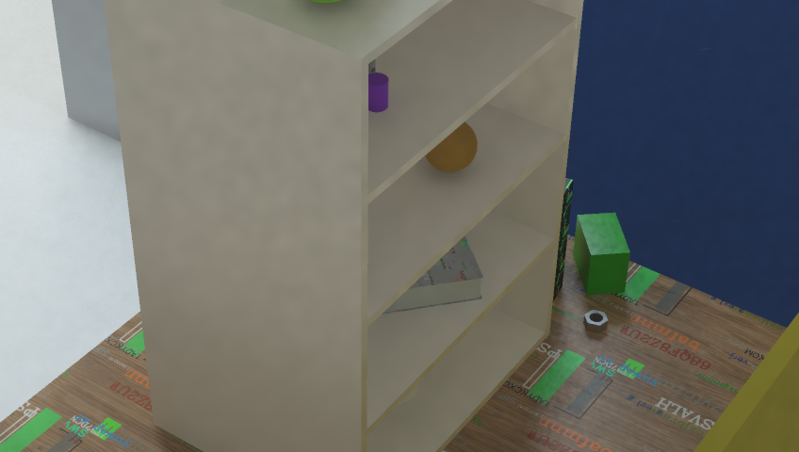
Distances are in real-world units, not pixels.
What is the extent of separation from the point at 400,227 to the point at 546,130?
0.23m

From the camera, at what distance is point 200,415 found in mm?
1701

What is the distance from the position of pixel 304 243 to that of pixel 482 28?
314mm

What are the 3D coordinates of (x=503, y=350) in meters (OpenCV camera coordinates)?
(0.123, 0.148, 1.856)

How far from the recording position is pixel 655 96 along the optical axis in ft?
7.56

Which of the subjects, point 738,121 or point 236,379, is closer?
point 236,379

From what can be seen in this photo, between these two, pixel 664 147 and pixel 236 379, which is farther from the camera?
pixel 664 147

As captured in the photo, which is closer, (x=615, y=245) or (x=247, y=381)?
(x=247, y=381)

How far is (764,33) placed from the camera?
2.14m

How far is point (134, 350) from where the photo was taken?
1860mm

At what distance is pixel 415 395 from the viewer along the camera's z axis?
1796 millimetres

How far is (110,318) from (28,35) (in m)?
1.08

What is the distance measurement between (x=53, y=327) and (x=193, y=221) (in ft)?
5.13

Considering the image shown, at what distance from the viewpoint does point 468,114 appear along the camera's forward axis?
4.851 ft

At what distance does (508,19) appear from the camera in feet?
5.26

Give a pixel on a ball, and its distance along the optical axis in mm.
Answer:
(454, 150), 1604 mm

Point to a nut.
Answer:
[597,325]

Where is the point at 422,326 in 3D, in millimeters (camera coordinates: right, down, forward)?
(25, 107, 1671)

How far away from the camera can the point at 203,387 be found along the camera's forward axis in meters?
1.67
